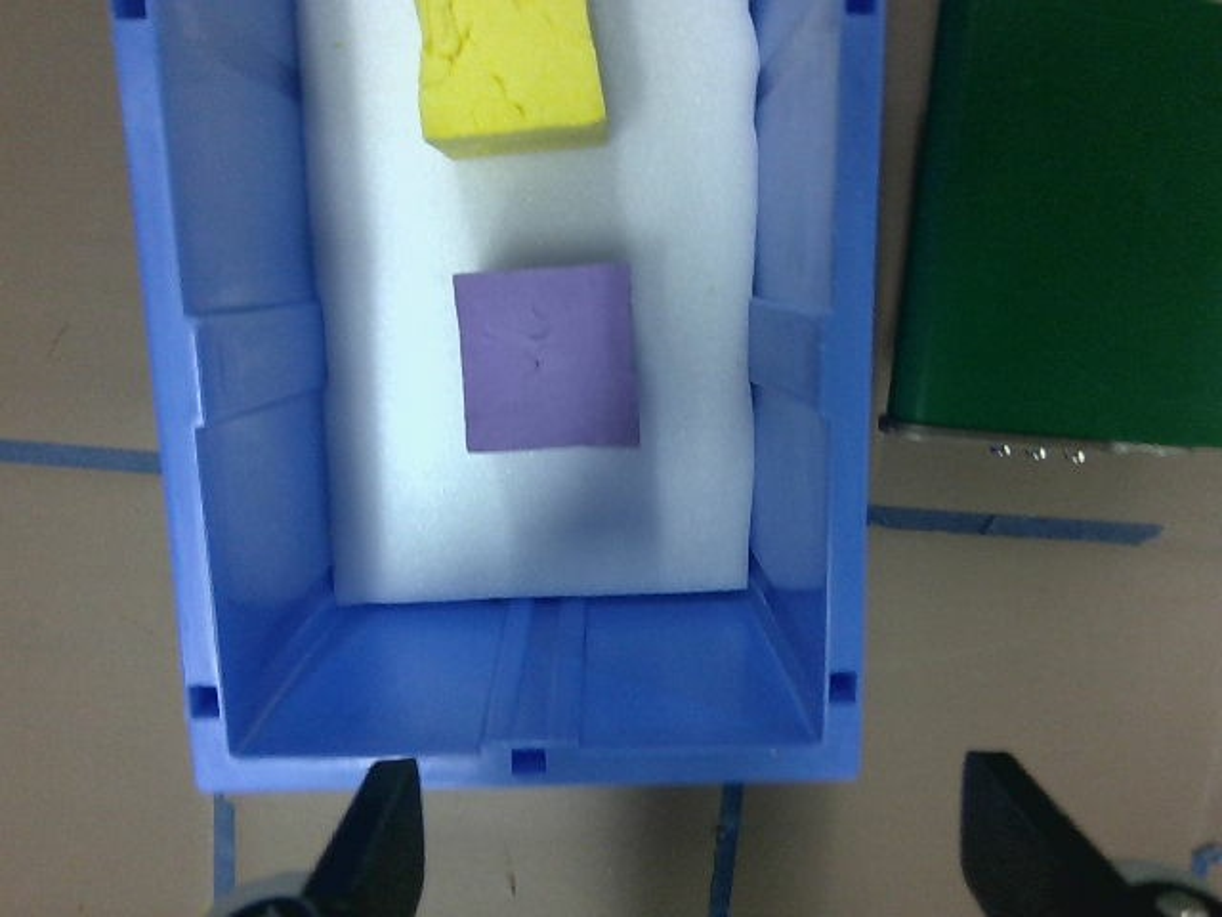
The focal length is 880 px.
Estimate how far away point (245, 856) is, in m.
0.43
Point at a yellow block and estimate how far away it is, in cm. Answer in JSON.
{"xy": [506, 79], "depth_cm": 28.1}
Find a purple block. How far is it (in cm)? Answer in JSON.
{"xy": [548, 356], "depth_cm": 29.7}
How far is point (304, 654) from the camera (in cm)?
33.0
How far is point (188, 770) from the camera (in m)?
0.42
